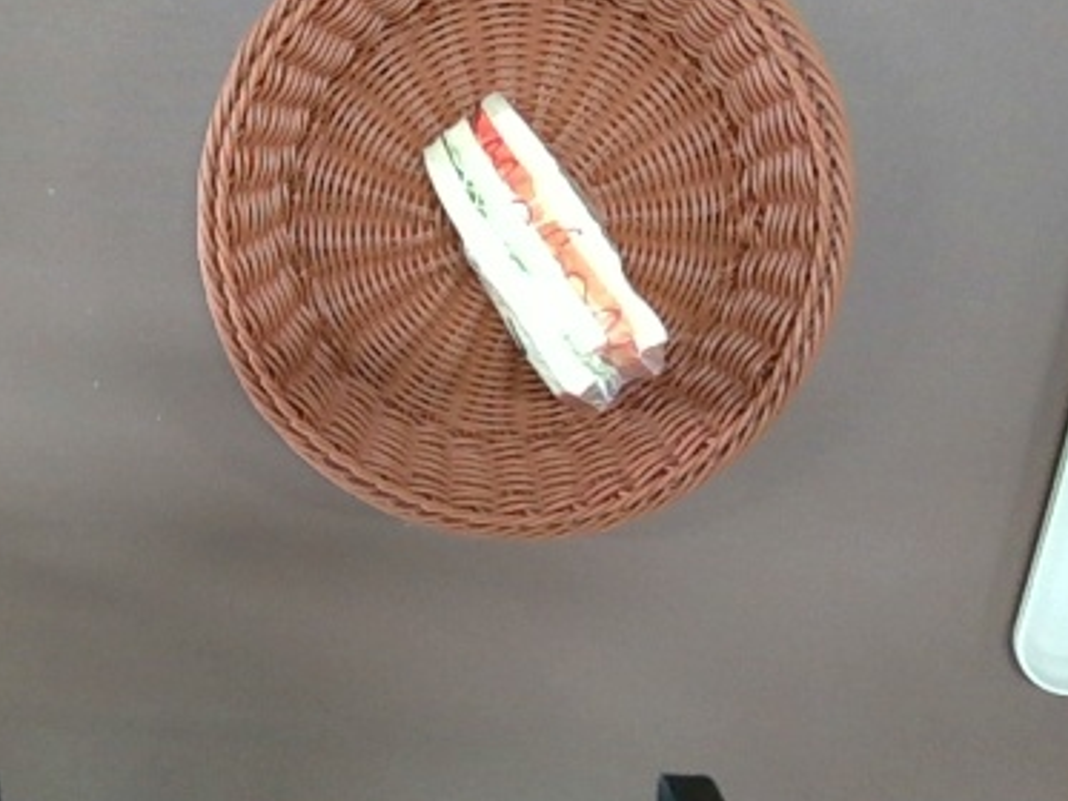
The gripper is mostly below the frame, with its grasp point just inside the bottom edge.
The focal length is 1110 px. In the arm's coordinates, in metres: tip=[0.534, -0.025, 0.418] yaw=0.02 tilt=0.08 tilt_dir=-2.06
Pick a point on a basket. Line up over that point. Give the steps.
Basket: pixel (330, 307)
Going straight down, the gripper lands at: (423, 350)
Error right in the image ≈ -0.047 m
Error up in the image ≈ 0.021 m
Image right, in the arm's axes = (cos(yaw), sin(yaw)) = (cos(0.02), sin(0.02)) = (1.000, 0.020)
Image up, in the arm's axes = (-sin(yaw), cos(yaw)) = (-0.020, 1.000)
Move = error right * image right + error up * image up = -0.047 * (1.000, 0.020) + 0.021 * (-0.020, 1.000) = (-0.047, 0.020) m
Target = tip + move = (0.534, -0.025) + (-0.047, 0.020) = (0.487, -0.005) m
Length of the move = sqrt((-0.047)^2 + 0.020^2) = 0.051 m
Already lined up (within 0.02 m)? 0.051 >= 0.02, so no
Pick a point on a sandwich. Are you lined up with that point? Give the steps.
Sandwich: pixel (545, 253)
Going straight down, the gripper lands at: (423, 350)
Error right in the image ≈ 0.053 m
Error up in the image ≈ 0.054 m
Image right, in the arm's axes = (cos(yaw), sin(yaw)) = (cos(0.02), sin(0.02)) = (1.000, 0.020)
Image up, in the arm's axes = (-sin(yaw), cos(yaw)) = (-0.020, 1.000)
Move = error right * image right + error up * image up = 0.053 * (1.000, 0.020) + 0.054 * (-0.020, 1.000) = (0.052, 0.055) m
Target = tip + move = (0.534, -0.025) + (0.052, 0.055) = (0.586, 0.030) m
Length of the move = sqrt(0.052^2 + 0.055^2) = 0.076 m
Lined up (within 0.02 m)? 0.076 >= 0.02, so no
